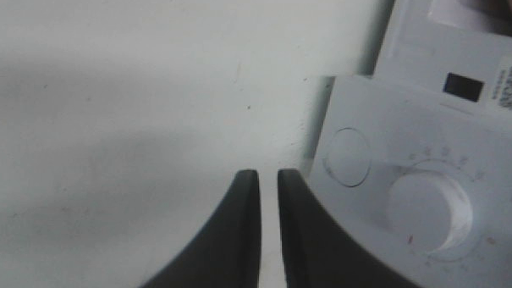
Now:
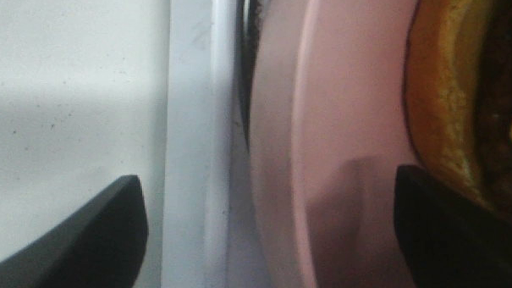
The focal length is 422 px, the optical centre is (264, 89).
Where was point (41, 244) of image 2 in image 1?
on the gripper
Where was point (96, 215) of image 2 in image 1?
on the gripper
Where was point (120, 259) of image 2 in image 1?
on the gripper
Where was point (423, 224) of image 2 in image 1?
on the gripper
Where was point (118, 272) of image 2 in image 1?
on the gripper
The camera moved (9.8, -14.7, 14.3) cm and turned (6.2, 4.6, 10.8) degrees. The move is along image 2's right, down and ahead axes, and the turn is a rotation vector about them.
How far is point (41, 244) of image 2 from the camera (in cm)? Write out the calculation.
Same point in image 1: it moves with the camera, so can't triangulate
Estimated depth ≈ 7.8 cm
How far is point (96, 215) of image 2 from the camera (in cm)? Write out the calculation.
Same point in image 1: it moves with the camera, so can't triangulate
Estimated depth ≈ 9.5 cm
